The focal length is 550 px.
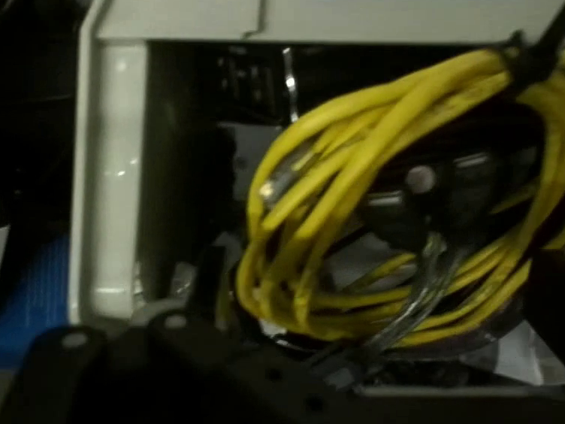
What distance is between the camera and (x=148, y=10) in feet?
0.53

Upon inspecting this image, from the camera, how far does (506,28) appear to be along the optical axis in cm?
15.1

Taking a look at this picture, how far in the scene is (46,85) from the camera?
28.2 centimetres

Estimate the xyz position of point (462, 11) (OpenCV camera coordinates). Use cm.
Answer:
(4.9, -5.5, 15.4)

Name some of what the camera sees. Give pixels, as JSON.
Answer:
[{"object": "clear-grey cable", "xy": [430, 294]}]

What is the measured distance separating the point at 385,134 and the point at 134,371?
0.08m

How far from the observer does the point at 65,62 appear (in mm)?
283

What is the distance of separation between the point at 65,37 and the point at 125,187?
0.16m

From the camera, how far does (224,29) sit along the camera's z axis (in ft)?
0.52

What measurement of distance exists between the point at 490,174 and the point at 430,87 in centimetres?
3.5

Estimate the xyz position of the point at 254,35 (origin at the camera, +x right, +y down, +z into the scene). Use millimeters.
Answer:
(-8, -49, 156)

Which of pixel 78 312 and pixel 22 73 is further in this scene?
pixel 22 73

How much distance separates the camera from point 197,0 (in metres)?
0.16

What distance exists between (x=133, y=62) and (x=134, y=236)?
51mm

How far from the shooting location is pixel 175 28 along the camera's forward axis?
159 mm

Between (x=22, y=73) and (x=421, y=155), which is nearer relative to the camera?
(x=421, y=155)

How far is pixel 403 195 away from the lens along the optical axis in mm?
159
